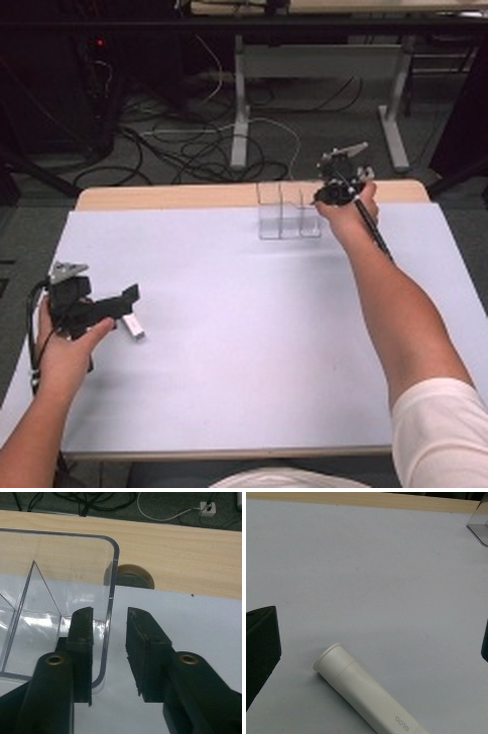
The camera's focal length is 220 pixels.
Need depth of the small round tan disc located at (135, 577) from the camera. I'd estimate 23.5 cm.
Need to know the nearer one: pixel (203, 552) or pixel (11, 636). Pixel (11, 636), by the look of it.
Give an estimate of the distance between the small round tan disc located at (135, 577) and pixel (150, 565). Straight line: 1.9 cm.
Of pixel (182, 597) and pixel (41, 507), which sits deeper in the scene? Pixel (41, 507), it's more distant.
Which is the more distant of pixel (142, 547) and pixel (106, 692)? Pixel (142, 547) is further.
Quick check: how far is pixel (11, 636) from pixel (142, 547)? I get 16.1 cm.
